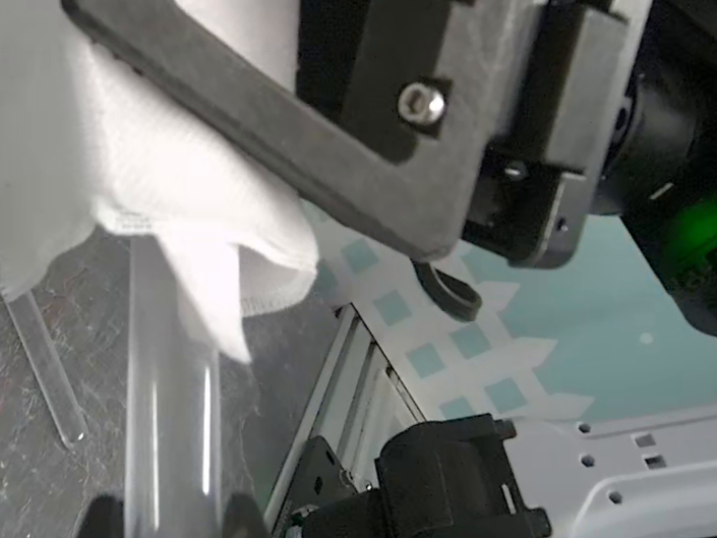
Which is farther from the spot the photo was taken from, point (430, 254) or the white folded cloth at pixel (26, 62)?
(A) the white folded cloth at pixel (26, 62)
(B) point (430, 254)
B
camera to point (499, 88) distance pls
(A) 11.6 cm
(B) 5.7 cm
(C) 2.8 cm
A
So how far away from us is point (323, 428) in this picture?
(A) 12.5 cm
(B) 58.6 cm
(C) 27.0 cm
B
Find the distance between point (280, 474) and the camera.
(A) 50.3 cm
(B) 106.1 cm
A
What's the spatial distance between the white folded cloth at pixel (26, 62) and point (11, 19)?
0.7 cm
